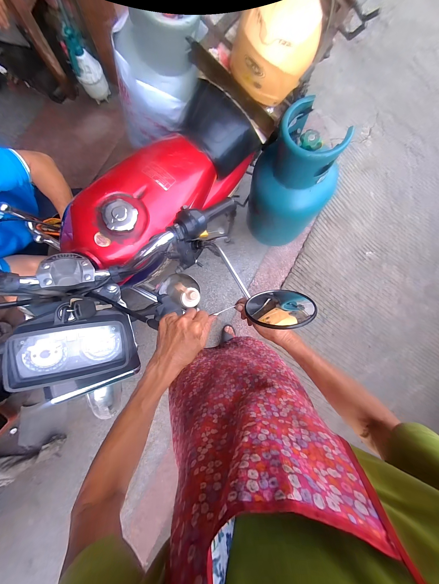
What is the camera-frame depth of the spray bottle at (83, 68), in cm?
110.8
